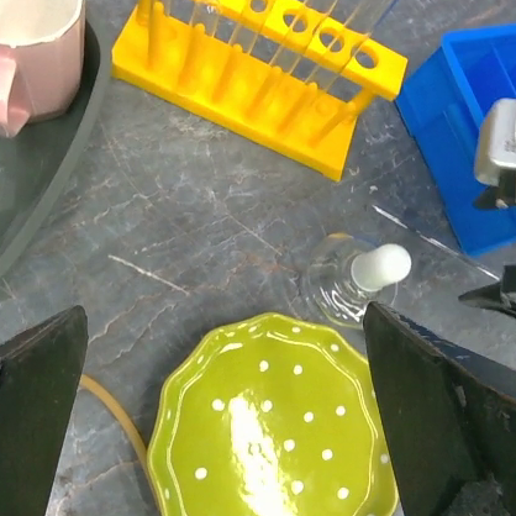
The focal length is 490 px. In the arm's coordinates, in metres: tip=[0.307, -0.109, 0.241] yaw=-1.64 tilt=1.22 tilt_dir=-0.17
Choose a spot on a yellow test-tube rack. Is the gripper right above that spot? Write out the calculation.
Yellow test-tube rack: pixel (167, 57)
Spot straight below the gripper: (148, 380)
Gap right in the image ≈ -0.001 m
Gap up in the image ≈ 0.274 m
Image right, in the arm's axes = (cos(yaw), sin(yaw)) = (cos(-1.64), sin(-1.64)) = (-0.069, -0.998)
Image up, in the arm's axes = (-sin(yaw), cos(yaw)) = (0.998, -0.069)
Move = gap right × image right + gap up × image up = -0.001 × (-0.069, -0.998) + 0.274 × (0.998, -0.069) = (0.274, -0.018) m
Goal = tip + move = (0.307, -0.109) + (0.274, -0.018) = (0.581, -0.127) m
Distance to move = √(0.274² + (-0.018)²) = 0.275 m
Lined up (within 0.02 m)? 0.275 ≥ 0.02, so no
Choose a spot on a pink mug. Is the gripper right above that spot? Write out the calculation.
Pink mug: pixel (14, 11)
Spot straight below the gripper: (148, 380)
Gap right in the image ≈ -0.114 m
Gap up in the image ≈ 0.238 m
Image right, in the arm's axes = (cos(yaw), sin(yaw)) = (cos(-1.64), sin(-1.64)) = (-0.069, -0.998)
Image up, in the arm's axes = (-sin(yaw), cos(yaw)) = (0.998, -0.069)
Move = gap right × image right + gap up × image up = -0.114 × (-0.069, -0.998) + 0.238 × (0.998, -0.069) = (0.245, 0.097) m
Goal = tip + move = (0.307, -0.109) + (0.245, 0.097) = (0.552, -0.012) m
Distance to move = √(0.245² + 0.097²) = 0.264 m
Lined up (within 0.02 m)? 0.264 ≥ 0.02, so no
